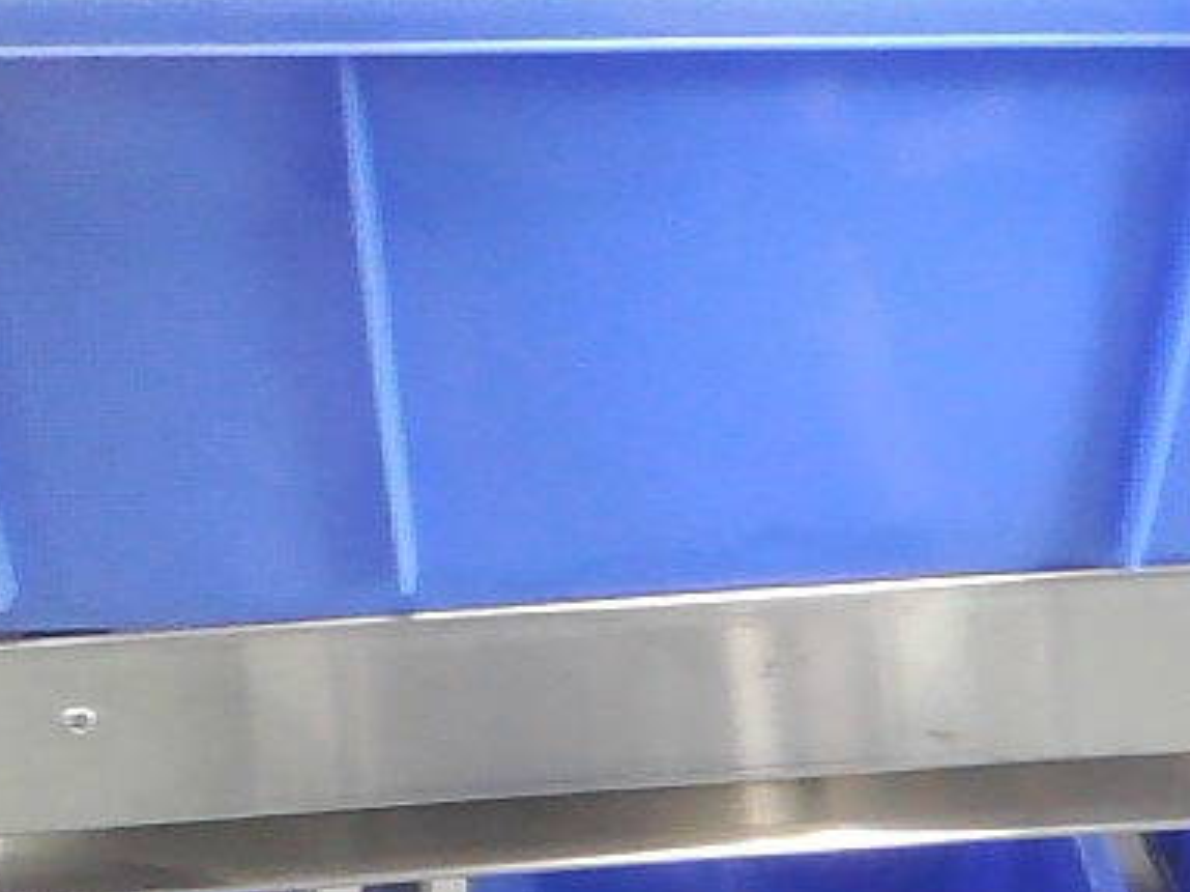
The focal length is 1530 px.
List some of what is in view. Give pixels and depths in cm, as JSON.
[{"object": "large blue plastic box", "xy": [225, 194], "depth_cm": 34.3}, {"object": "steel shelf rail", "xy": [476, 738], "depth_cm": 42.8}]
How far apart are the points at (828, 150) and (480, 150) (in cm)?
7.8
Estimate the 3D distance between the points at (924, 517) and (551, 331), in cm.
11.1
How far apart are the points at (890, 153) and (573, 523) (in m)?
0.124
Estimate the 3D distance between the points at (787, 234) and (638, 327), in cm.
4.2
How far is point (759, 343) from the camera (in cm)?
37.0
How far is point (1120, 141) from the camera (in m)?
0.353
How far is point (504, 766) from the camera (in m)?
0.437
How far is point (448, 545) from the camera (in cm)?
39.8
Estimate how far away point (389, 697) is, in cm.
41.7
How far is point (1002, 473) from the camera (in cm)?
39.6
